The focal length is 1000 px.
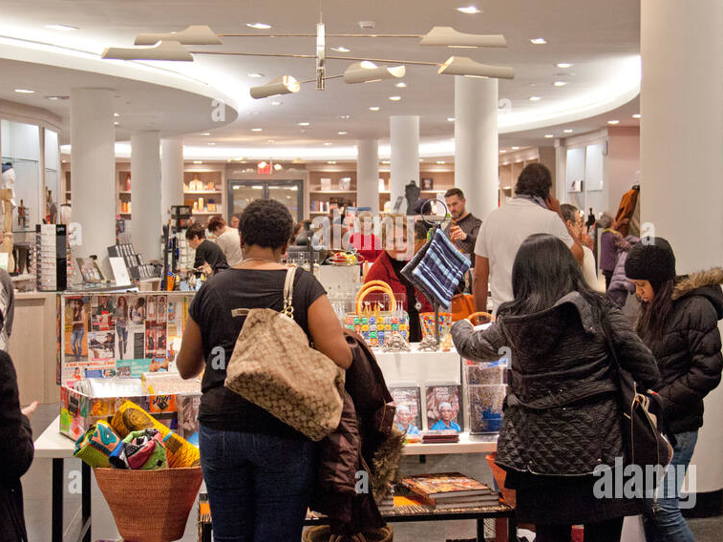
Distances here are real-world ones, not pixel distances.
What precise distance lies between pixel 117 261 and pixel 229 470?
23.5 ft

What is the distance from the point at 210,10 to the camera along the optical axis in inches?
367

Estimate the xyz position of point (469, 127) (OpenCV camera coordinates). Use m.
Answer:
(1.40, -1.86, 12.97)

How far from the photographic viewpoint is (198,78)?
14.1m

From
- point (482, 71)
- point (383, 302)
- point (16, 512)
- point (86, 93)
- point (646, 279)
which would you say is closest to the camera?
point (16, 512)

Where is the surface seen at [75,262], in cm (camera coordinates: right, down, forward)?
(-280, -8, 979)

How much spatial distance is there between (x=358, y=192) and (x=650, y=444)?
20.6m

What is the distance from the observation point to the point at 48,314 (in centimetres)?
920

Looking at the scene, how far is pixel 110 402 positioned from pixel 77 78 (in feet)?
28.6

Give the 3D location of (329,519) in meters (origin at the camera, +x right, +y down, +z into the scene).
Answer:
(-0.12, 0.90, 3.63)

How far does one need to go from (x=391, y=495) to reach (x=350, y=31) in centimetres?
717

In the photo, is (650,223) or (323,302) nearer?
(323,302)

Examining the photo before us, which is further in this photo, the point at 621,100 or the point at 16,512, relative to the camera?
the point at 621,100

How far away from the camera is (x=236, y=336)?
11.0 ft

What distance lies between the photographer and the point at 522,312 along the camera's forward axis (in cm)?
347

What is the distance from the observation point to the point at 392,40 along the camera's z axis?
10850 mm

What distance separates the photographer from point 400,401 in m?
4.20

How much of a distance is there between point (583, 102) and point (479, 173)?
5.30 metres

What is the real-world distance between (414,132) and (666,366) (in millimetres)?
14892

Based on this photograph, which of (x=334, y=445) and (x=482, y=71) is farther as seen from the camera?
(x=482, y=71)

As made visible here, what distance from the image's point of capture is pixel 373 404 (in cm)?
351

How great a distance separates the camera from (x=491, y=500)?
397 centimetres

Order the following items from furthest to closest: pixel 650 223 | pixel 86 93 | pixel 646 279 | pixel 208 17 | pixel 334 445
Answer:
1. pixel 86 93
2. pixel 208 17
3. pixel 650 223
4. pixel 646 279
5. pixel 334 445
